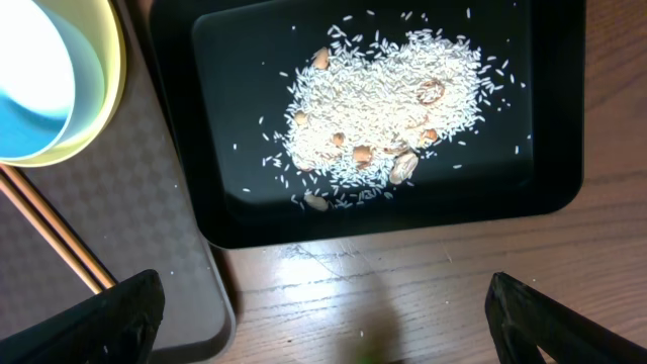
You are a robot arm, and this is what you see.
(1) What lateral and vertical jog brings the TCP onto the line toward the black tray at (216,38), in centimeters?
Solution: Left by 8.1 centimeters, then up by 6.6 centimeters
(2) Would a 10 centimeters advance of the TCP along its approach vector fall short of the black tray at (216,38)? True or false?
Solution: True
